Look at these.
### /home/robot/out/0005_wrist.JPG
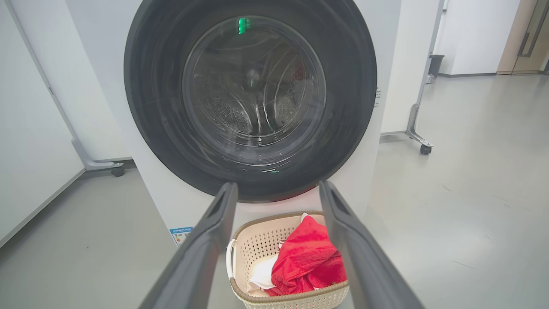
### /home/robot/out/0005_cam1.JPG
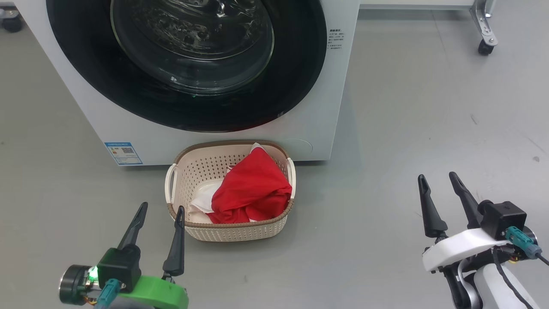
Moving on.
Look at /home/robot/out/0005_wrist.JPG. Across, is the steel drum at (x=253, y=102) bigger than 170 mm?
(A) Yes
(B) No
(A) Yes
